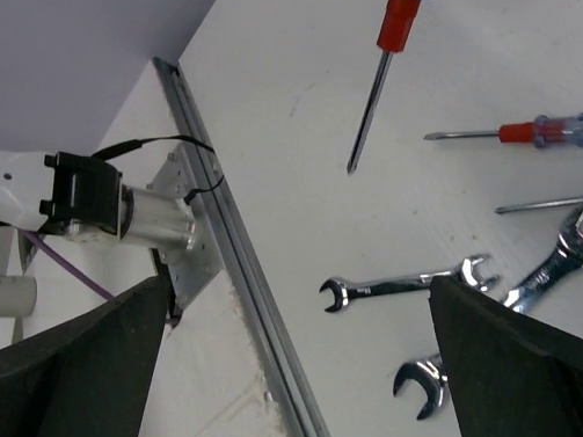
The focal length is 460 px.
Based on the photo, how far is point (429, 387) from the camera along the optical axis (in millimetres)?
305

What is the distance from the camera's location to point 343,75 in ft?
1.364

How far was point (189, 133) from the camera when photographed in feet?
1.913

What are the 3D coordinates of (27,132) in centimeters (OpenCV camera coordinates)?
(-41.9, -13.6, 72.7)

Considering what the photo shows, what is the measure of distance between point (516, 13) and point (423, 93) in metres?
0.081

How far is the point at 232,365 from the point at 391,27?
36.7 centimetres

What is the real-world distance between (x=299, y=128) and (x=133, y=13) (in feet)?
1.182

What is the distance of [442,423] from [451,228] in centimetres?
13.0

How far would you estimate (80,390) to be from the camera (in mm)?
91

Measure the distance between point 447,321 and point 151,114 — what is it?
0.617 meters

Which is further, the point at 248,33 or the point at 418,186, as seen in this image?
the point at 248,33

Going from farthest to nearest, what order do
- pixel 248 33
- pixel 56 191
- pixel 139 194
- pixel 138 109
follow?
pixel 138 109 > pixel 248 33 > pixel 139 194 > pixel 56 191

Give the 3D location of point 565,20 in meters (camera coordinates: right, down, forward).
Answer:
(0.175, -0.127, 0.284)

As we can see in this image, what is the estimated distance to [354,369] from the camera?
1.160 ft

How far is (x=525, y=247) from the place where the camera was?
10.97 inches

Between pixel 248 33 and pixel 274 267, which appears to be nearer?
pixel 274 267

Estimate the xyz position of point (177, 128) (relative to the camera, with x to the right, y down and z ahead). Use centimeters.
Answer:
(-14.8, -11.8, 59.7)

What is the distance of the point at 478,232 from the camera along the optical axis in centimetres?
30.2

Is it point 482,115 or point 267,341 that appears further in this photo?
point 267,341

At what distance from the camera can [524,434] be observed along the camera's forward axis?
85 mm

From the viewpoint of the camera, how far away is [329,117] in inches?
16.50

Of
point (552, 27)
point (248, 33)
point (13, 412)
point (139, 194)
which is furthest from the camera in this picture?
point (248, 33)

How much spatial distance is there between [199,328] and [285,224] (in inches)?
6.29
